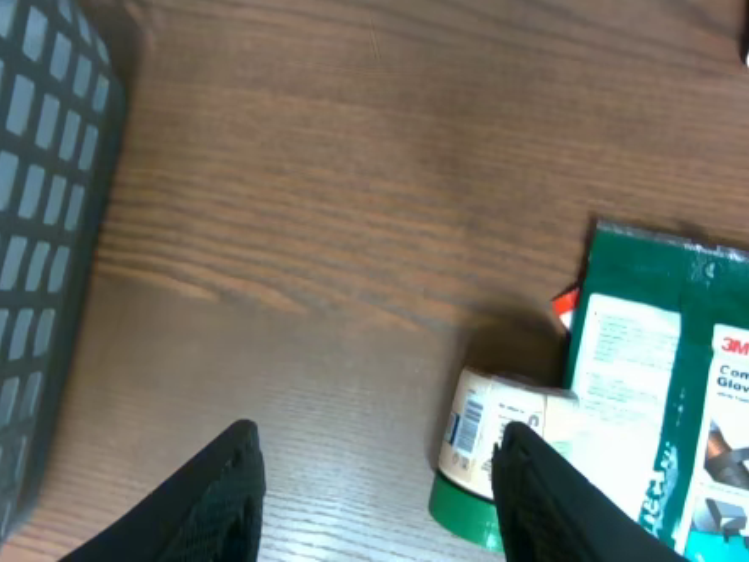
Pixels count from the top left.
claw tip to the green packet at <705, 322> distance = 28.9 centimetres
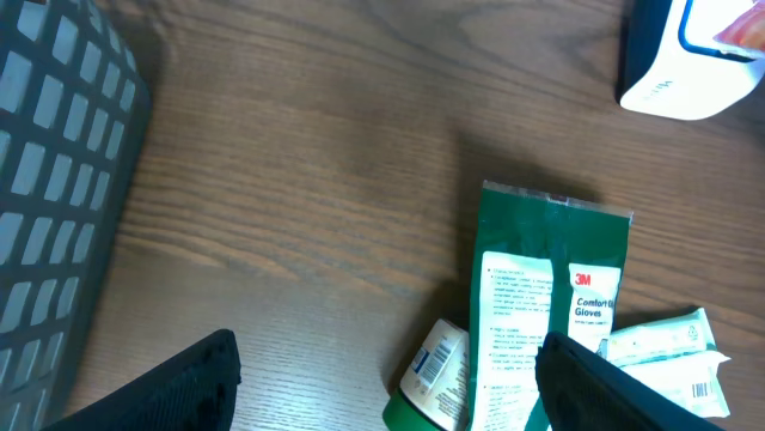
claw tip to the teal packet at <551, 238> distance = 20.2 centimetres
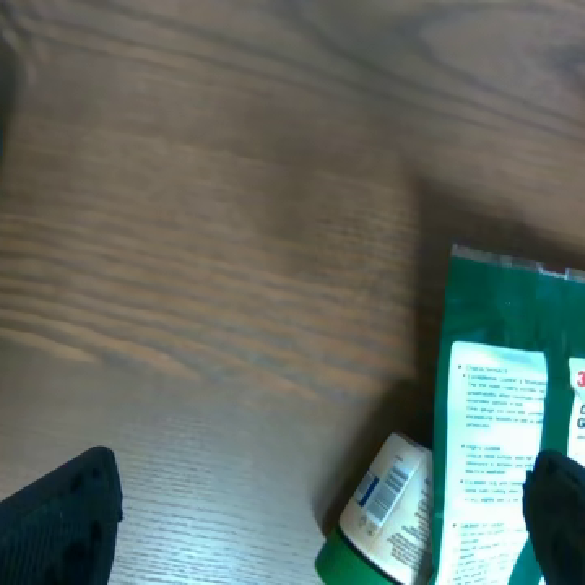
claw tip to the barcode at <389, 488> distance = 18.0 centimetres
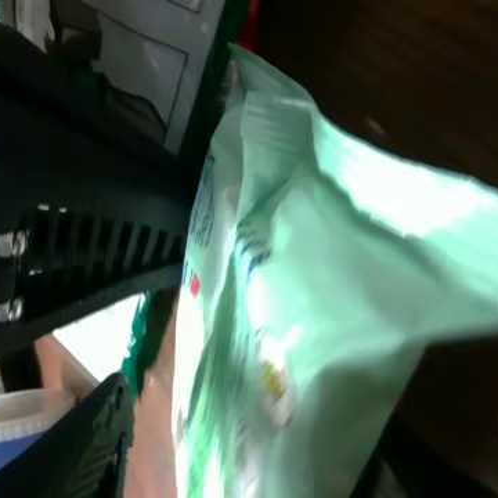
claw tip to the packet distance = 4.5 centimetres
